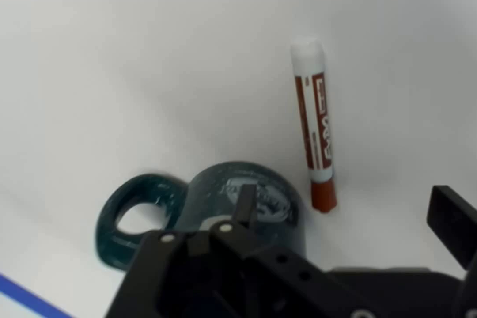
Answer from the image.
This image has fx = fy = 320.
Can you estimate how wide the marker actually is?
About 0.8 inches.
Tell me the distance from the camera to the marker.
About 8.6 inches from the camera.
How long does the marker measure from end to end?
4.9 inches, roughly.
